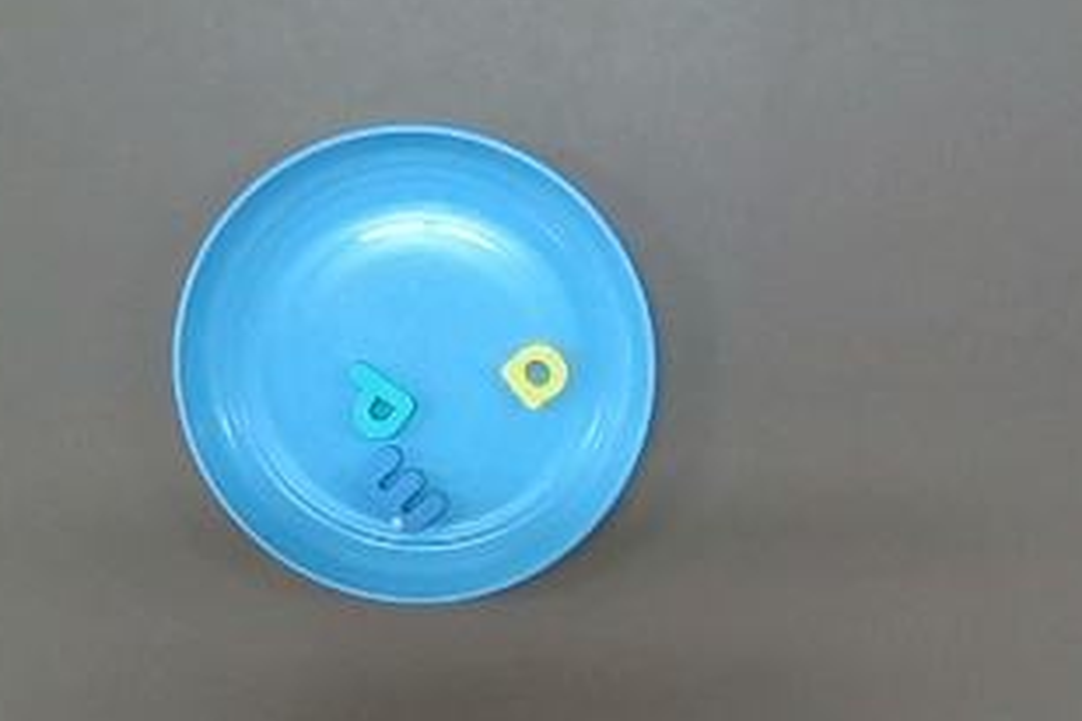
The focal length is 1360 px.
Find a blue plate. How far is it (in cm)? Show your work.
Pixel: (411, 330)
Opposite edges: (176, 364), (653, 364)
Span in the image = 653 - 176 = 477 px
Actual span ≈ 19.5 cm
Depth = focal length * actual span / span in the image = 1360 * 19.5 / 477 = 55.6 cm
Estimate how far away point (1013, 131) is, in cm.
56.8
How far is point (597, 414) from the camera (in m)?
0.57
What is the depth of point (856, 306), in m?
0.58
